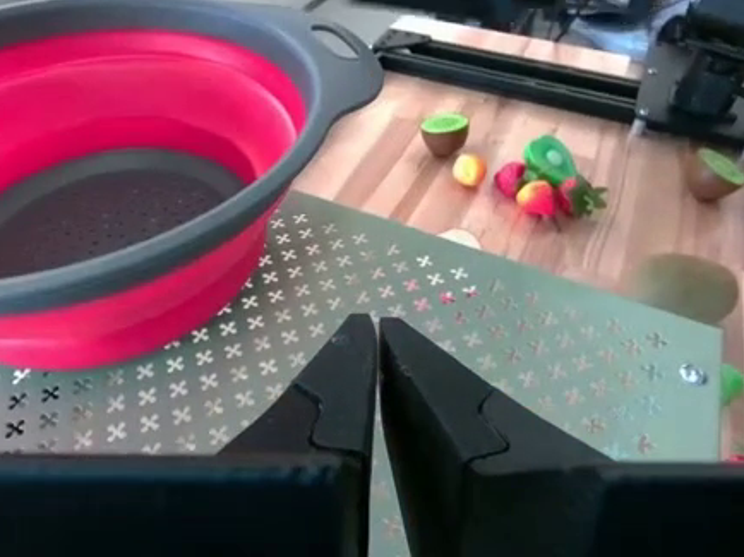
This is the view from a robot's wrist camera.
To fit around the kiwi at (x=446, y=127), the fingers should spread 4.4 cm.
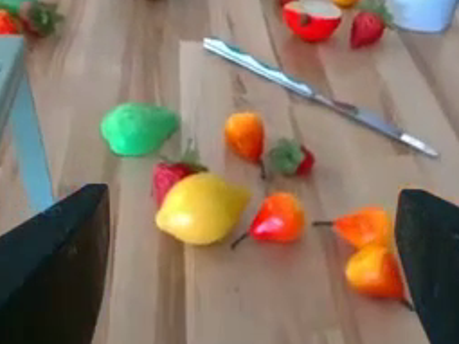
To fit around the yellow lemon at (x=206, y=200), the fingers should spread 4.4 cm.
